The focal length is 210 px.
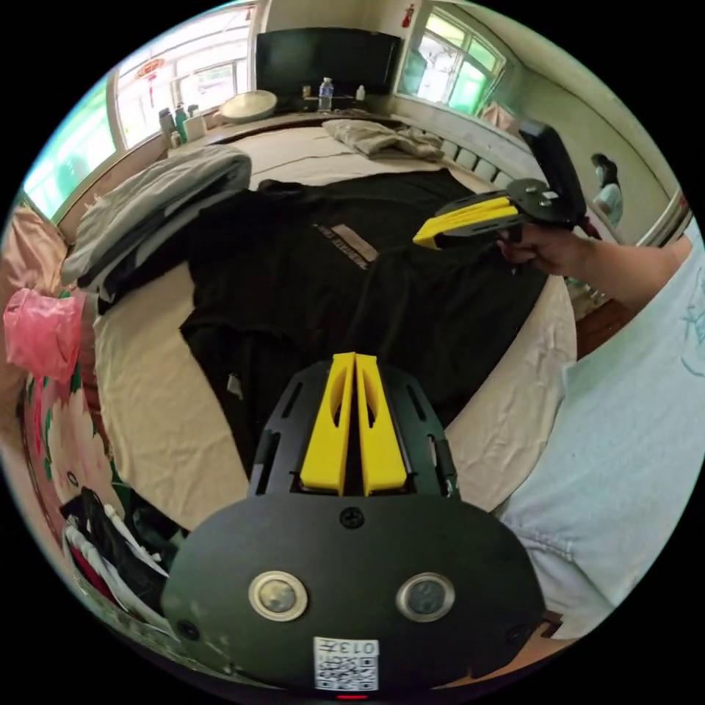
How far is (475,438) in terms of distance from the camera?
184 mm

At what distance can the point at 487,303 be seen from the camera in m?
0.239

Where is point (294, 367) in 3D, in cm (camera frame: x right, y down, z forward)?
(-5.4, 0.8, 17.9)

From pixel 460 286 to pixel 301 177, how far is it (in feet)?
1.174

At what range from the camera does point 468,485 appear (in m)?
0.167

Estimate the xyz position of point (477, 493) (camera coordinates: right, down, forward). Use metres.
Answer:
(0.126, 0.140, 0.165)

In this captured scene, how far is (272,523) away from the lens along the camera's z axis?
0.137ft

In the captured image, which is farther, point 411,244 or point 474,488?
point 411,244

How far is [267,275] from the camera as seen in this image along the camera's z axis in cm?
20.7

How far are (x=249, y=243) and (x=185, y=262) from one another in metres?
0.100

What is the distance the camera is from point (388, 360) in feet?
0.650

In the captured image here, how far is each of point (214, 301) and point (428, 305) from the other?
0.760 feet

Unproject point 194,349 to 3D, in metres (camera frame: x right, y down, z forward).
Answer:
(-0.147, -0.009, 0.155)

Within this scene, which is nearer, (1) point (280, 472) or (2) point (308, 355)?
(1) point (280, 472)

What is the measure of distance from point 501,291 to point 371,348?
0.742ft

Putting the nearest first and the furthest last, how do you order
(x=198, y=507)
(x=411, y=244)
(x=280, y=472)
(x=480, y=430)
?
1. (x=280, y=472)
2. (x=198, y=507)
3. (x=480, y=430)
4. (x=411, y=244)

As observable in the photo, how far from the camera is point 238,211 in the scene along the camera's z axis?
0.198 metres

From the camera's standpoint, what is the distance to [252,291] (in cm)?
19.7

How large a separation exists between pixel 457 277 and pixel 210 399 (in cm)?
31.8

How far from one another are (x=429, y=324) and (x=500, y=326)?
0.367ft

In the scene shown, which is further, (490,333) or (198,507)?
(490,333)

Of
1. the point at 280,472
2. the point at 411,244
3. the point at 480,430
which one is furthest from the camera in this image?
the point at 411,244

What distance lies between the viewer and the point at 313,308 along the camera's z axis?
20.3cm
